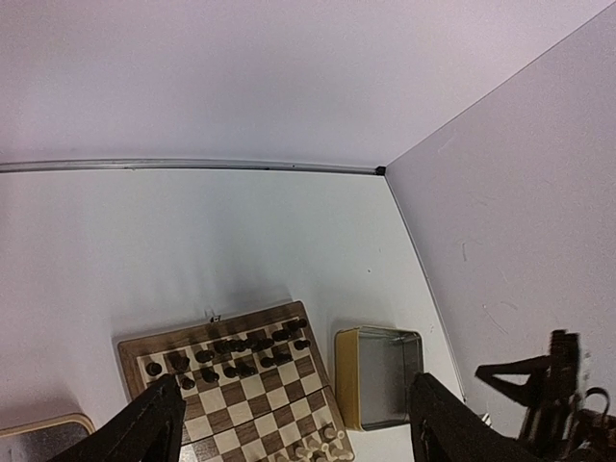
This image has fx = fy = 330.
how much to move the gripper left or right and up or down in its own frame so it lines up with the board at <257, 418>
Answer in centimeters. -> 5.6 cm left, 31.6 cm down
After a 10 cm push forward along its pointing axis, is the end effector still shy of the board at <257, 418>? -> yes
